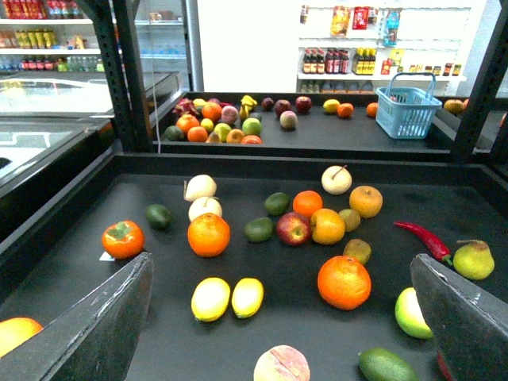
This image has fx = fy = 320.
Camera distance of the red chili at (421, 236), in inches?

Approximately 30.9 inches.

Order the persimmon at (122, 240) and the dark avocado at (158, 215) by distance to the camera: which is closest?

The persimmon is closer to the camera.

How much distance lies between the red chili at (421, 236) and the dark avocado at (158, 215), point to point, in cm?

I'd say 66.5 centimetres.

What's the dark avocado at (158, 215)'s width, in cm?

Probably around 7.7 centimetres.

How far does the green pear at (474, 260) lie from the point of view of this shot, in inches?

Roughly 26.0 inches.

